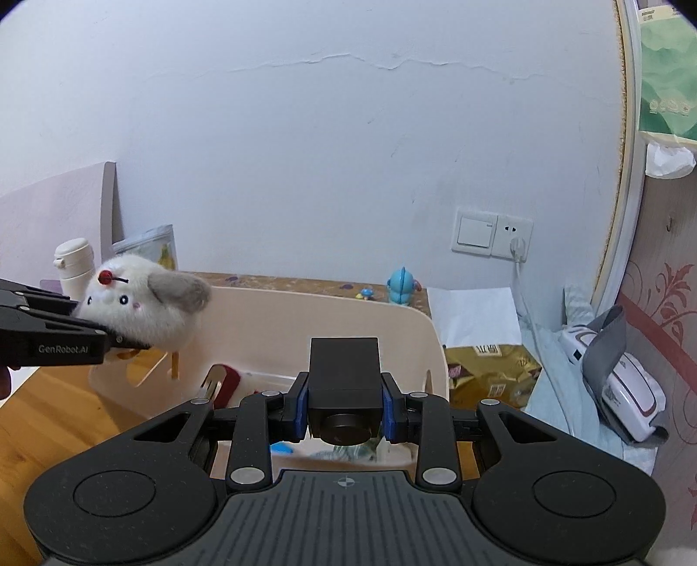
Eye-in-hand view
> Give me the difference in range between point (550, 172) and point (616, 373), the first being farther. I need it in millimetres. Roughly is fine.
156 millimetres
> Say which is more distant from the camera: point (556, 99) or point (124, 380).
Point (556, 99)
> Find the depth of point (150, 244). I need it in millimetres. Roughly is fine.
476 millimetres
> distance point (150, 244) and point (187, 355)
I need it in millimetres. Roughly is fine.
238 millimetres
> Range to point (187, 355)? I need it in millimetres. Roughly is fine.
374 millimetres
